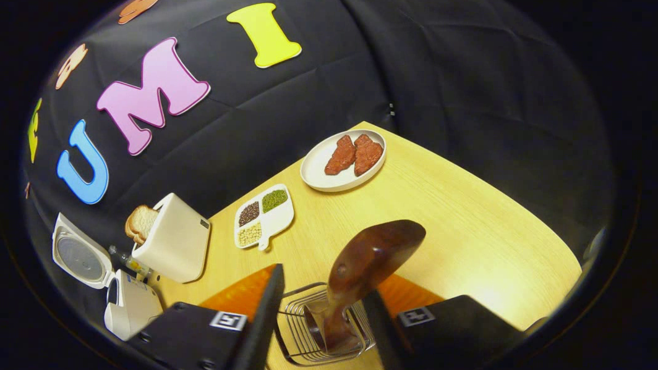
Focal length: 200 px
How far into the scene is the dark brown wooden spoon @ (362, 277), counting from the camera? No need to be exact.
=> 8 centimetres
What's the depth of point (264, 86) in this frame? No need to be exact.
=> 53 centimetres
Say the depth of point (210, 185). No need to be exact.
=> 59 centimetres
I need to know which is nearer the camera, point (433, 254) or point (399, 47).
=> point (433, 254)
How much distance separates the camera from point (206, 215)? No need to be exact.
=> 62 centimetres
